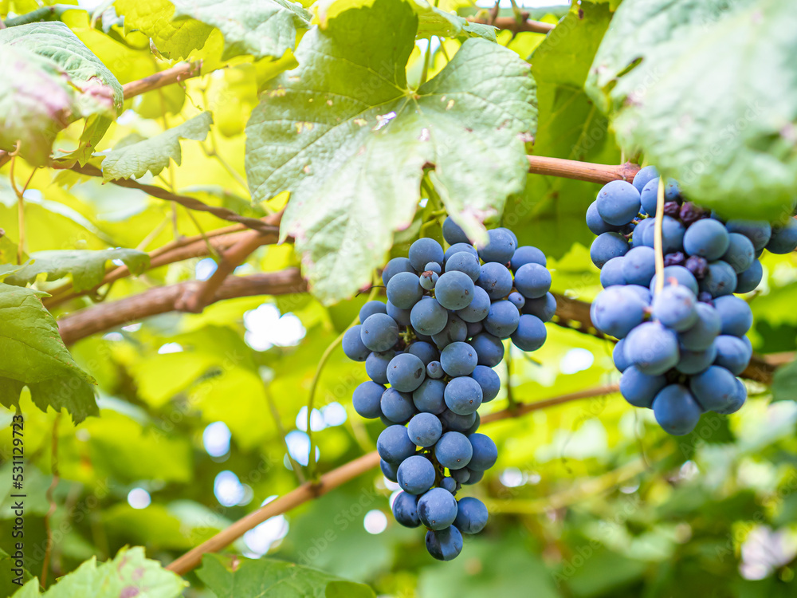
The estimated width of the single grape at column 676, row 410 is 1.5 centimetres.
The blue grape at column 617, row 311 has a width of 1.8 centimetres.
In this image, the depth of the green leaf at column 154, row 150 is roughly 33.3 centimetres.
From the blue grape at column 617, row 311 to the single grape at column 676, row 410 it is 4.0 centimetres.
The true length of the grape cluster at column 445, row 368, not its pixel size, is 13.7 centimetres.
